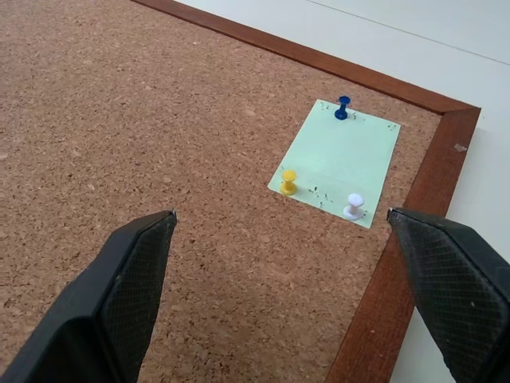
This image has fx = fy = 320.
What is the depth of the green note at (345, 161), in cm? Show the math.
True size ~ 5.1 cm
Edge pixels: (293, 140), (385, 177)
Apparent size = sqrt((385 - 293)**2 + (177 - 140)**2) = 99 px
Distance from the camera = focal length * true size / apparent size = 320 * 5.1 / 99 = 16.5 cm
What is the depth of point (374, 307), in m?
0.119
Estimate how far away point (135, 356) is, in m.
0.070
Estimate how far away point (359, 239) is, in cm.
13.7
